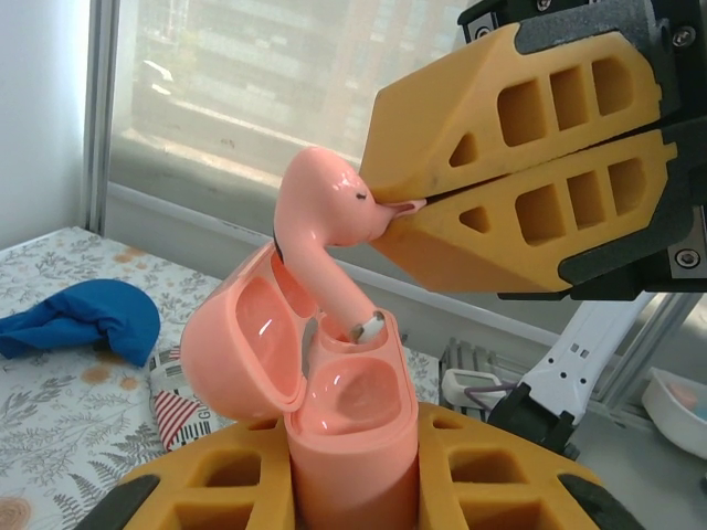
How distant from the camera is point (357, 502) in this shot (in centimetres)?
6.3

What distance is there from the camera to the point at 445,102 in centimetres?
7.7

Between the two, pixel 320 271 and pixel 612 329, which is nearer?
pixel 320 271

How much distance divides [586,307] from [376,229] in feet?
1.471

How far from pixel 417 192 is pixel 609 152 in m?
0.044

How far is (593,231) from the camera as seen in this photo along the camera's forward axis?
8.7 cm

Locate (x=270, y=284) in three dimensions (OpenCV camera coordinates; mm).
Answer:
(-15, 4, 83)

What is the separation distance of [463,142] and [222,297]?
0.049 meters

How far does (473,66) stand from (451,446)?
0.065 m

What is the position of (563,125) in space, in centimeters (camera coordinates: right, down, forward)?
(4.3, -2.8, 8.6)

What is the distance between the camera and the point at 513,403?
0.454 meters

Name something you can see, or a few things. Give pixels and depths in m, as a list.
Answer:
- open salmon-pink charging case (351, 442): 0.062 m
- pink earbud (327, 211): 0.067 m

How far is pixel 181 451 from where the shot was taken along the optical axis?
71 mm

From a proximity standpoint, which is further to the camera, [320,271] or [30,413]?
[30,413]

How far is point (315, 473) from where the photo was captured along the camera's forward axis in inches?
2.47

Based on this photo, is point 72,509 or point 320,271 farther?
point 72,509

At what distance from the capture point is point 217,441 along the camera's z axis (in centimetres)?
7.4

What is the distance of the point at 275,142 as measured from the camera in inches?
31.02
